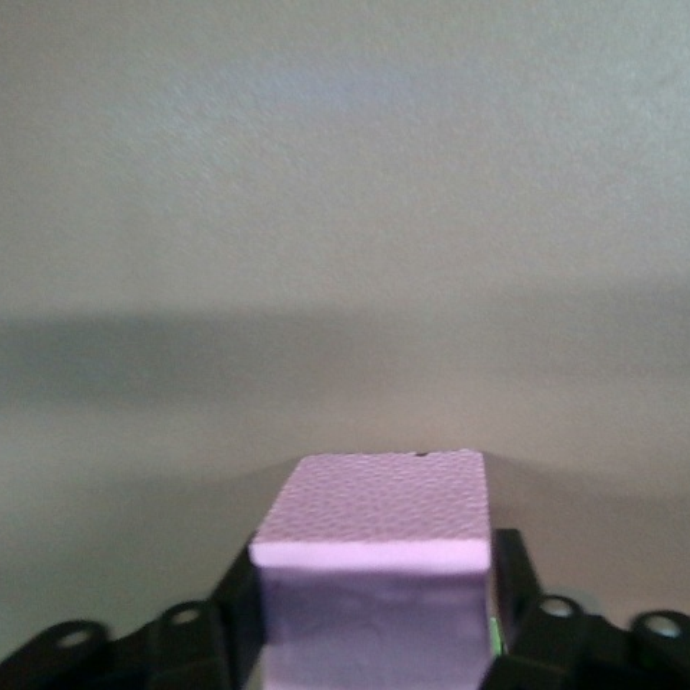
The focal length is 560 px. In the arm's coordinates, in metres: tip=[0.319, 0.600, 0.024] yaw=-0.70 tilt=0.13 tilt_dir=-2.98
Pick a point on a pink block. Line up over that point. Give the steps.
Pink block: at (370, 554)
Spot straight below the gripper: (388, 549)
Gap right in the picture ≈ 0.001 m
Gap up in the picture ≈ 0.019 m
Picture right, in the arm's axes = (cos(yaw), sin(yaw)) = (cos(-0.70), sin(-0.70)) = (0.765, -0.644)
Picture up, in the arm's axes = (-sin(yaw), cos(yaw)) = (0.644, 0.765)
Move = gap right · picture right + gap up · picture up = 0.001 · (0.765, -0.644) + 0.019 · (0.644, 0.765) = (0.013, 0.014) m
Goal = tip + move = (0.319, 0.600) + (0.013, 0.014) = (0.332, 0.614) m
Length of the move = √(0.013² + 0.014²) = 0.019 m
Lined up to begin with (within 0.02 m)? 0.019 < 0.02, so yes
